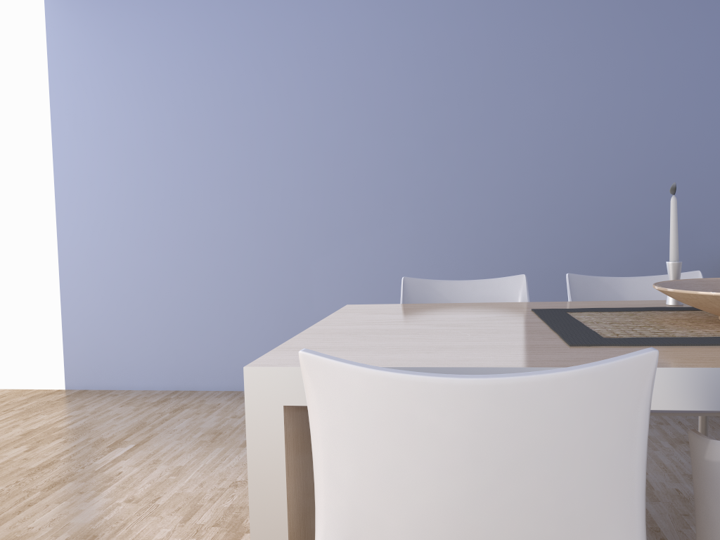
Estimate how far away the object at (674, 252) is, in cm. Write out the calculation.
Edges: (673, 182), (673, 305)
True size ≈ 34.9 cm
Size in pixels = 305 - 182 = 123 px
Focal length ≈ 620 px
Distance = focal length × true size / size in pixels = 620 × 34.9 / 123 = 175.9 cm
